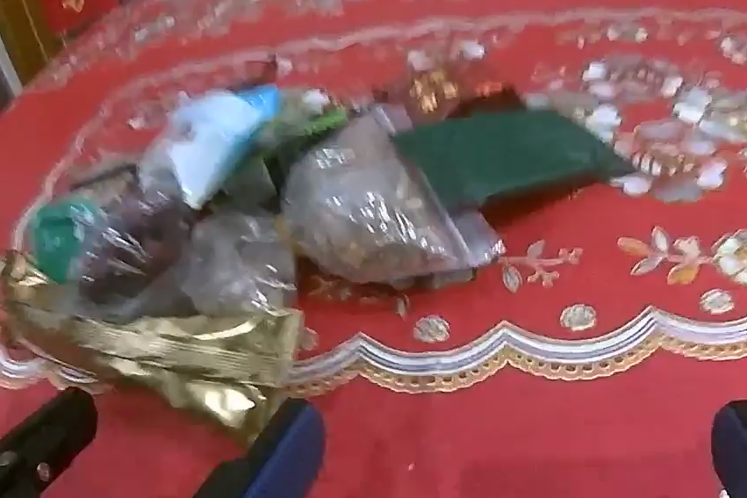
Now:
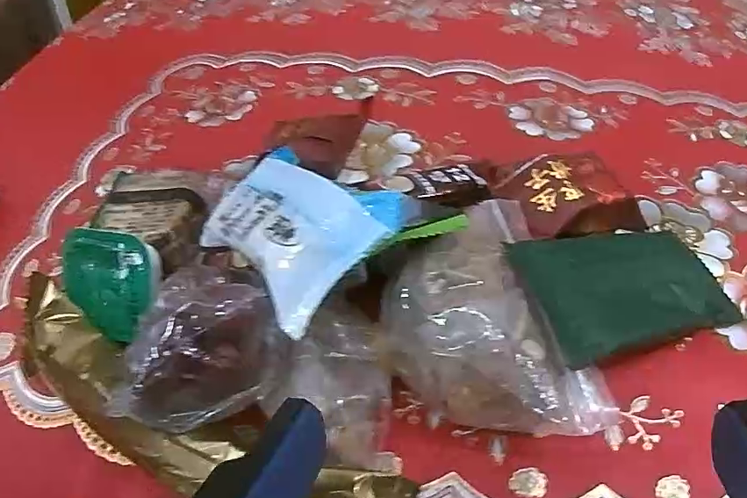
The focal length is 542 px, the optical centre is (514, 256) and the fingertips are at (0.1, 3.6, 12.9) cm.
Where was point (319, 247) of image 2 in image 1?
[214, 137]
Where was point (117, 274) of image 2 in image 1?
[74, 235]
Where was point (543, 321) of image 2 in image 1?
[421, 179]
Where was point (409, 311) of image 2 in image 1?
[302, 190]
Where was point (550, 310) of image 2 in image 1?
[428, 170]
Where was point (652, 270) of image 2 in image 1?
[530, 133]
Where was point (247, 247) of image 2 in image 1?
[163, 160]
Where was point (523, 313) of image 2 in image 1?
[402, 175]
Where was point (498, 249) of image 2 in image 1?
[382, 138]
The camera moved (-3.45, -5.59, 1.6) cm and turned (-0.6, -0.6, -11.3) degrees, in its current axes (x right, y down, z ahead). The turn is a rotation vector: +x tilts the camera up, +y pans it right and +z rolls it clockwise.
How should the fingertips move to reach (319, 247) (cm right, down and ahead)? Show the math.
In image 1: (214, 137)
Lens distortion: too large to triangulate
Depth ≈ 13.7 cm
Right of the camera ≈ -5.2 cm
Down from the camera ≈ -0.2 cm
From the fingertips = (right, down, depth) − fingertips = (-5.2, -0.2, 13.7) − (0.1, 3.6, 12.9) = (-5.3, -3.8, 0.8) cm
Would the fingertips close on that exact spot? no
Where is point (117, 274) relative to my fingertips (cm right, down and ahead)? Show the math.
In image 1: (74, 235)
Lens distortion: too large to triangulate
Depth ≈ 16.7 cm
Right of the camera ≈ -15.3 cm
Down from the camera ≈ 0.7 cm
From the fingertips = (right, down, depth) − fingertips = (-15.3, 0.7, 16.7) − (0.1, 3.6, 12.9) = (-15.4, -2.9, 3.8) cm
Would the fingertips close on that exact spot? no
